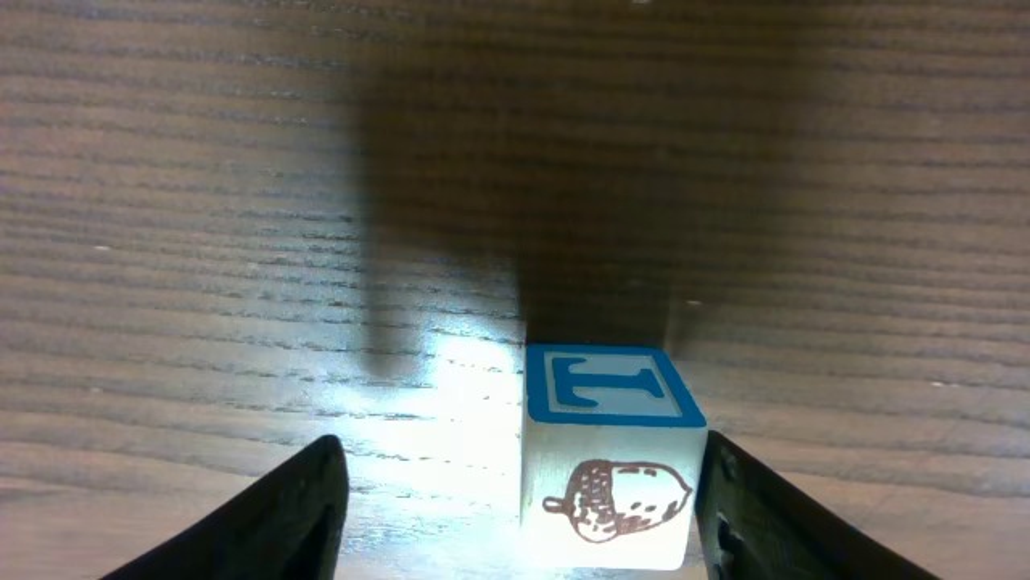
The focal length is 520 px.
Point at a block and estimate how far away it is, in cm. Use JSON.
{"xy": [613, 419], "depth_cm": 8.6}
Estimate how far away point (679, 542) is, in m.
0.091
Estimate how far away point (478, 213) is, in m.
0.103
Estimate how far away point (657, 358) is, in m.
0.107
